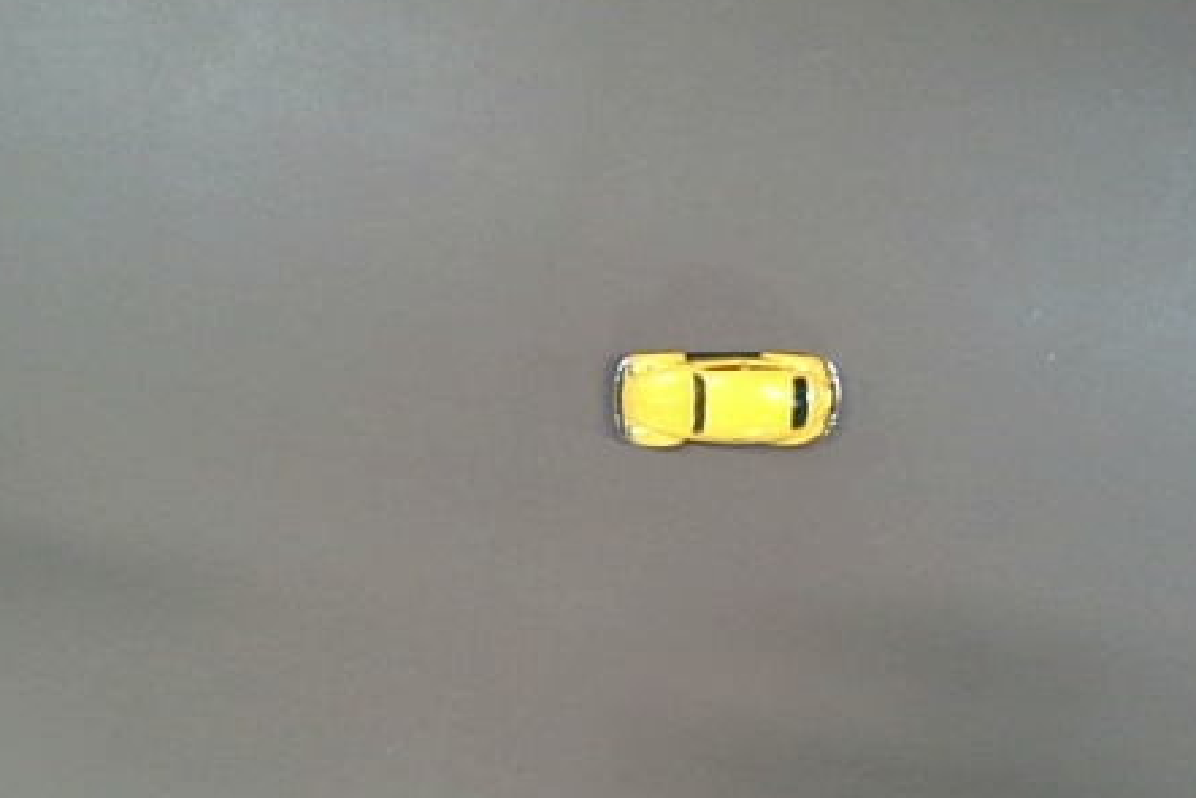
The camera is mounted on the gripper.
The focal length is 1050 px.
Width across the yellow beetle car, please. ~45 mm
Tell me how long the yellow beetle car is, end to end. ~112 mm
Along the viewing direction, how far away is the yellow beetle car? ~513 mm
